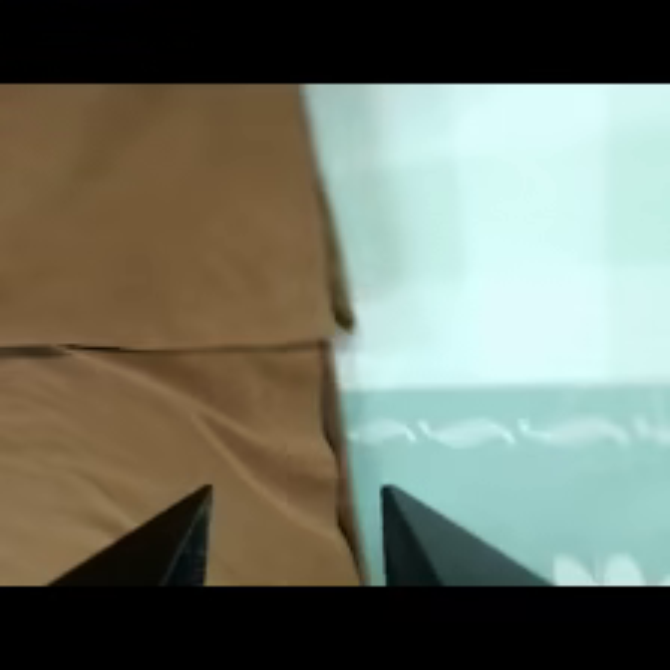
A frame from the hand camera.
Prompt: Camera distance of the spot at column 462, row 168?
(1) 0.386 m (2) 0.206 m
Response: (2) 0.206 m

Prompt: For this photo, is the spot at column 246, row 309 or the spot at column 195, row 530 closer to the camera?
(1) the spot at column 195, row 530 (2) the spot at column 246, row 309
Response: (1) the spot at column 195, row 530

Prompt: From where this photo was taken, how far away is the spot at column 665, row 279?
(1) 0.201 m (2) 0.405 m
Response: (1) 0.201 m

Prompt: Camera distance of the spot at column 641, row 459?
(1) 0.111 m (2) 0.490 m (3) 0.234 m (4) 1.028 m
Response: (3) 0.234 m

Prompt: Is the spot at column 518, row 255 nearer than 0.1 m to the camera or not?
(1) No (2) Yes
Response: (1) No

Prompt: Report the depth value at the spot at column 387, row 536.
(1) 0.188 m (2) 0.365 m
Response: (1) 0.188 m

